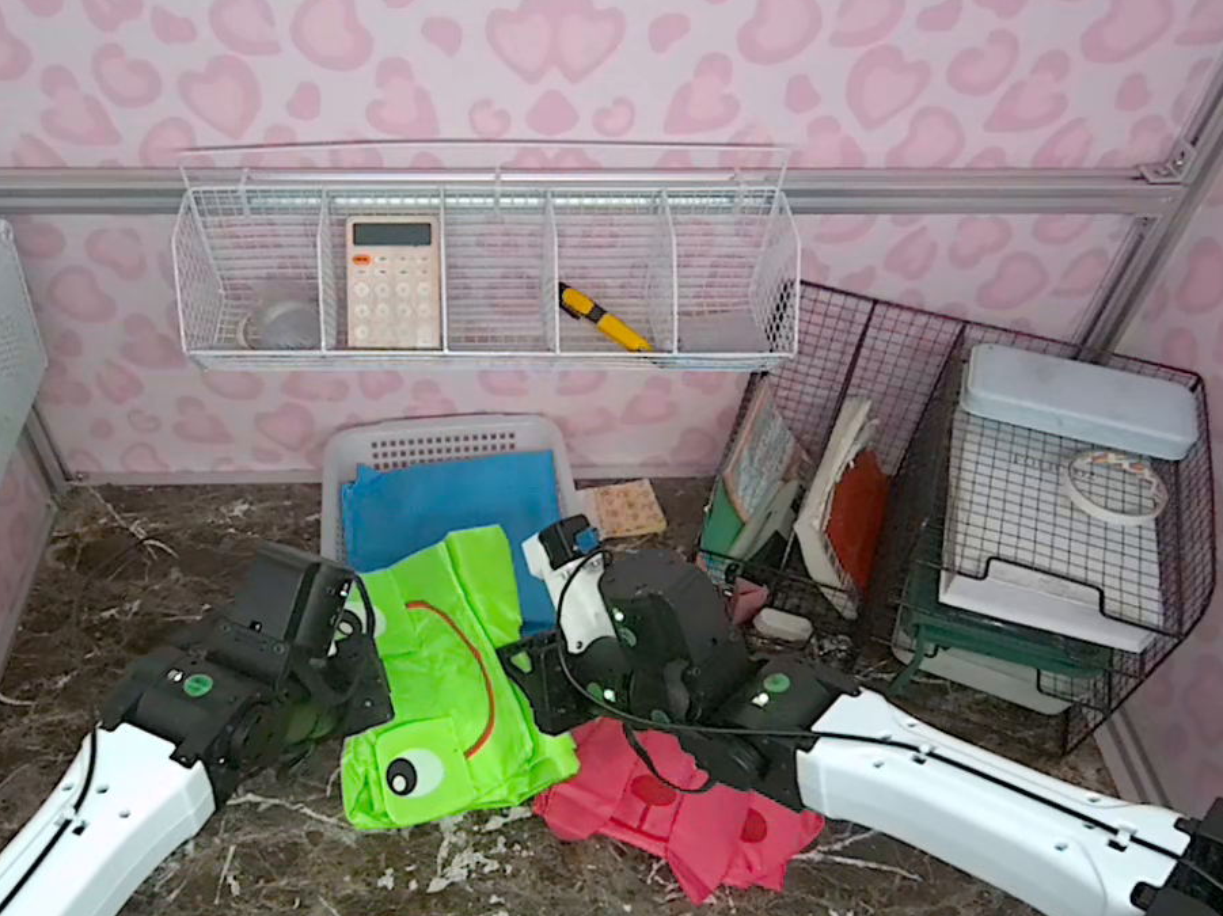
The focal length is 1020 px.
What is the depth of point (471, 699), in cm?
82.6
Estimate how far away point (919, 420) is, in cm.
112.7
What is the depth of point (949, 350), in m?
1.055
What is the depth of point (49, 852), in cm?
47.2
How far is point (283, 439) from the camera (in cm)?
123.0
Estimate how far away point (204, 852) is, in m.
0.933
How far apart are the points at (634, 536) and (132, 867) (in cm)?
77.6
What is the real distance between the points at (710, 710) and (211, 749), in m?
0.296
